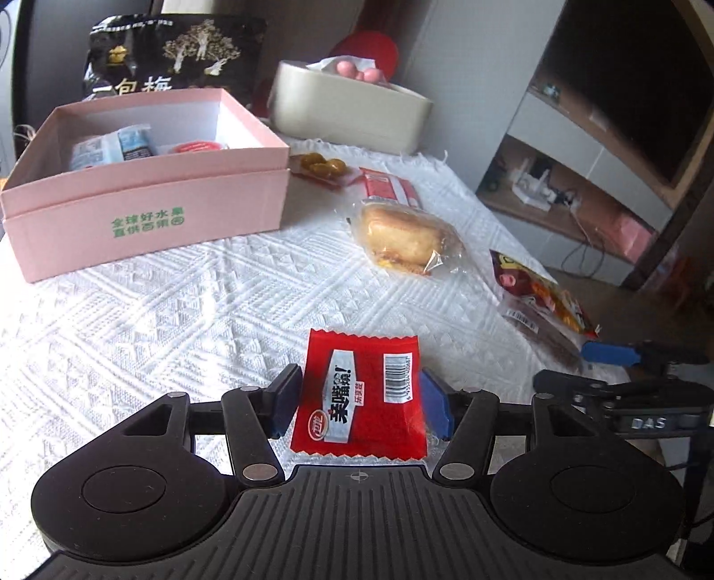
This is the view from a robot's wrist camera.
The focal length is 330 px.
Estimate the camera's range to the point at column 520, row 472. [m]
Roughly 0.057 m.
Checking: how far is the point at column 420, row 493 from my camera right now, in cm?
I'd estimate 5.5 cm.
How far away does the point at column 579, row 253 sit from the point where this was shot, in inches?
Roughly 63.0 in from the viewpoint.
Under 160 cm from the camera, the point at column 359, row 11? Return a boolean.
True
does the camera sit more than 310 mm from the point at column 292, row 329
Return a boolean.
False
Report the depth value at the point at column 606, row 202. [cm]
That's 172.7 cm.
